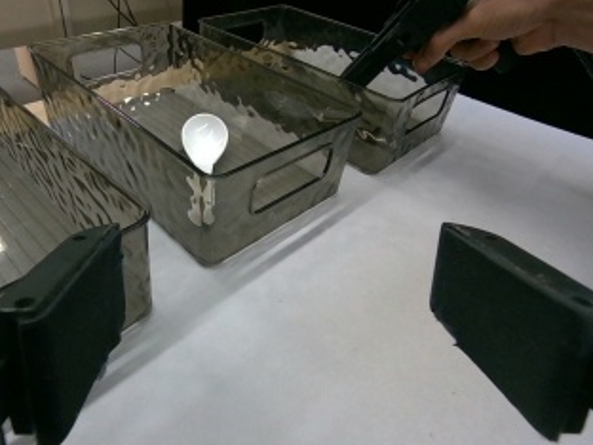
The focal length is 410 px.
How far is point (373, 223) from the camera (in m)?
0.332
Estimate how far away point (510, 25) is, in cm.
32.2
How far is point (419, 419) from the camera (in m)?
0.212
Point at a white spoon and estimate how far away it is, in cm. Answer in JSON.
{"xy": [204, 126], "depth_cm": 38.4}
